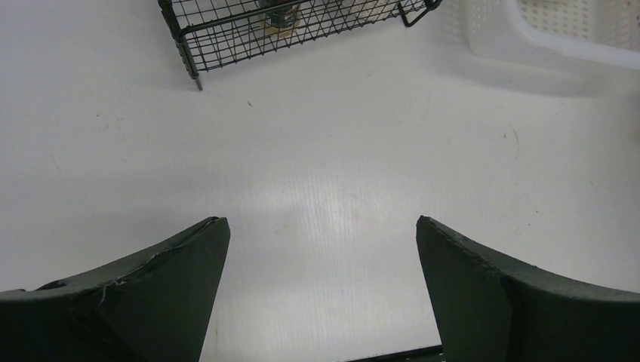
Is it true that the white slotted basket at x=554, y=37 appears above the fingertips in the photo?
yes

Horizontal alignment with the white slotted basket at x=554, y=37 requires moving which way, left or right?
right

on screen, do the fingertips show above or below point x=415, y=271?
above

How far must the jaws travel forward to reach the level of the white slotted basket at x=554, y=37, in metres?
0.209

